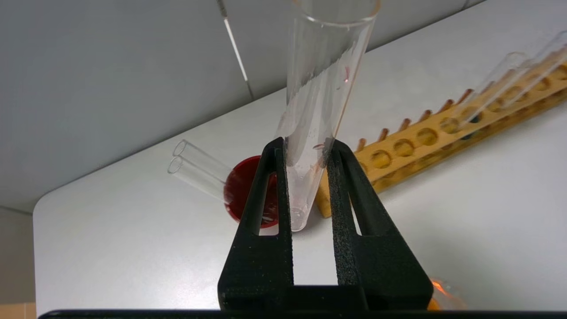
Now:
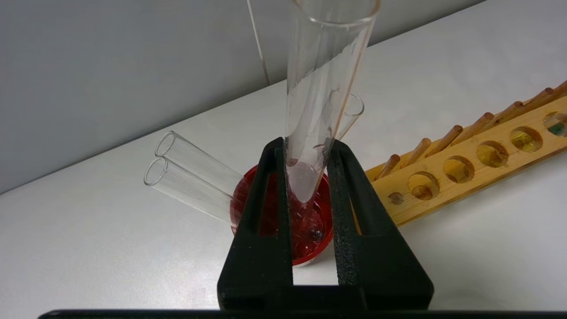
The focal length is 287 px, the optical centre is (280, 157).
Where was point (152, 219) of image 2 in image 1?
[165, 208]
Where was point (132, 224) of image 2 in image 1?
[150, 212]
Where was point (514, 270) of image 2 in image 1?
[434, 232]
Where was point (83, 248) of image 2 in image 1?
[112, 232]
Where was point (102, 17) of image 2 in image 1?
[129, 61]
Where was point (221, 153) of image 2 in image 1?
[217, 155]
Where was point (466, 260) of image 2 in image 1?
[401, 228]
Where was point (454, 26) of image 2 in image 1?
[399, 48]
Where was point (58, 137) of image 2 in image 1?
[91, 147]
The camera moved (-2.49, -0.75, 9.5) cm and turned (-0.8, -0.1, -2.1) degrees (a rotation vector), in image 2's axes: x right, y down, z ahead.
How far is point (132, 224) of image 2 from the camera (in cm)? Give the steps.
Match in image 1: (150, 212)
Lens distortion: small
With the camera's turn undone = (150, 212) rotated by (0.8, 0.1, 2.1) degrees = (149, 203)
Disparity in y = 203 - 224 = -21 px
Pixels from centre = 203 - 157 = 46 px
Depth = (focal length * move down - pixels from centre * move ahead) / disparity = (287 * (-0.75) - 46 * 9.5) / (-21) = (-215.25 - 437) / (-21) = -652.25 / (-21) = 31.1 cm
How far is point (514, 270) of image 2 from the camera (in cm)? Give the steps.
Match in image 1: (434, 232)
Lens distortion: small
With the camera's turn undone = (434, 232) rotated by (0.8, 0.1, 2.1) degrees = (431, 233)
Disparity in x = 431 - 514 = -83 px
Pixels from centre = 431 - 280 = 151 px
Depth = (focal length * move right - pixels from centre * move ahead) / disparity = (287 * (-2.49) - 151 * 9.5) / (-83) = (-714.63 - 1434.5) / (-83) = -2149.13 / (-83) = 25.9 cm
